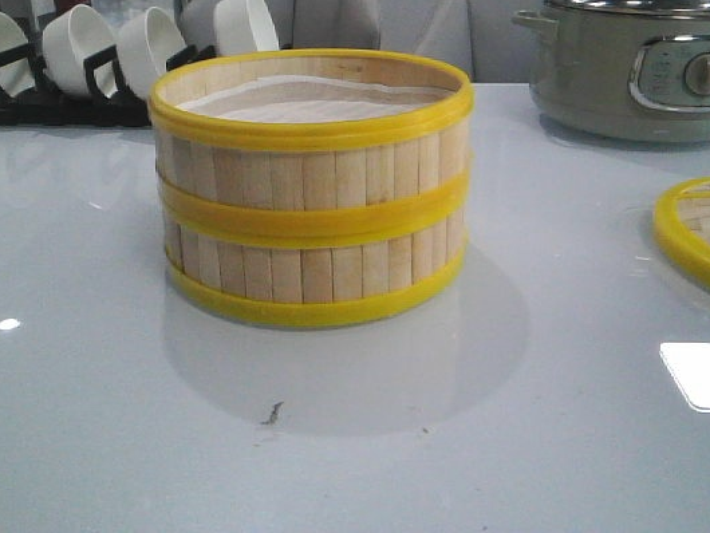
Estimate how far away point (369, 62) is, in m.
0.55
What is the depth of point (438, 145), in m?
0.40
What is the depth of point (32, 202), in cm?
58.4
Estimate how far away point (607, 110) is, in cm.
67.1
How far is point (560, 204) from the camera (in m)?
0.57
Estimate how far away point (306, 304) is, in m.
0.39
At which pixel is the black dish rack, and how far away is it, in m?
(18, 95), 0.844 m
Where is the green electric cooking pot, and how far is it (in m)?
(638, 77), 0.642 m
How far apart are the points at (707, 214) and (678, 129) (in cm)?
19.9
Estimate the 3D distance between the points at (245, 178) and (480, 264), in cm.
19.4
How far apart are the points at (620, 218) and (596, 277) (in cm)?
10.2
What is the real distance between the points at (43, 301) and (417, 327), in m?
0.25
